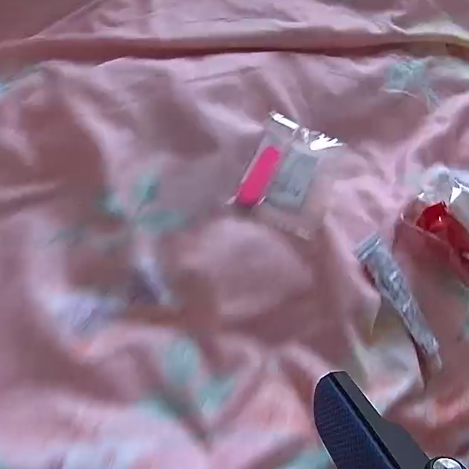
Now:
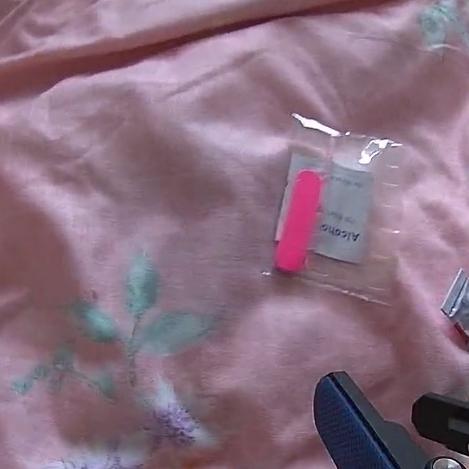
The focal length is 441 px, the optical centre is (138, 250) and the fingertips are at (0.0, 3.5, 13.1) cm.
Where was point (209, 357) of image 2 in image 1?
[182, 242]
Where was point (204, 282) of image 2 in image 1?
[187, 198]
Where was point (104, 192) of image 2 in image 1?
[133, 131]
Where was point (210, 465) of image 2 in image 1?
[169, 324]
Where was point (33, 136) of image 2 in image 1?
[93, 86]
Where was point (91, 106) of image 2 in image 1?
[136, 77]
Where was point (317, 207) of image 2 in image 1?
[273, 170]
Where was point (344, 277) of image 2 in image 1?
[284, 217]
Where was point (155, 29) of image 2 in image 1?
[189, 39]
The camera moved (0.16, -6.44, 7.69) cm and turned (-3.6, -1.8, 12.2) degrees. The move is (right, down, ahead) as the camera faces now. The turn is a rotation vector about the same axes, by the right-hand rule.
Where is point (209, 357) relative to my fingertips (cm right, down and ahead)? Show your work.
Match in image 1: (182, 242)
Lens distortion: small
Corrected for the turn = (182, 242) rotated by (3.6, 1.8, -12.2) degrees = (190, 204)
Disparity in y = 204 - 357 = -153 px
Pixels from centre = 204 - 250 = -46 px
Depth = (focal length · move down - pixels from centre · move ahead) / disparity = (441 · (-6.44) - (-46) · 7.69) / (-153) = (-2840.04 - (-353.74)) / (-153) = -2486.3 / (-153) = 16.3 cm
Right of the camera ≈ 2.7 cm
Down from the camera ≈ 4.1 cm
Offset = (right, down, depth) - fingertips = (2.7, 4.1, 16.3) - (0.0, 3.5, 13.1) = (2.7, 0.6, 3.2) cm
Between the fingers? no
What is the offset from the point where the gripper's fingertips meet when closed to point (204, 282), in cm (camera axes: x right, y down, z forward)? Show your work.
Match in image 1: (187, 198)
Lens distortion: small
Corrected for the turn = (187, 198) rotated by (3.6, 1.8, -12.2) degrees = (186, 159)
Disparity in y = 159 - 282 = -123 px
Pixels from centre = 159 - 250 = -91 px
Depth = (focal length · move down - pixels from centre · move ahead) / disparity = (441 · (-6.44) - (-91) · 7.69) / (-123) = (-2840.04 - (-699.79)) / (-123) = -2140.25 / (-123) = 17.4 cm
Right of the camera = (x - centre x) · depth / focal length = (204 - 138) · 17.4 / 441 = 2.6 cm
Down from the camera = (y - centre y) · depth / focal length = (282 - 250) · 17.4 / 441 = 1.3 cm
Offset = (right, down, depth) - fingertips = (2.6, 1.3, 17.4) - (0.0, 3.5, 13.1) = (2.6, -2.2, 4.3) cm
Between the fingers? no
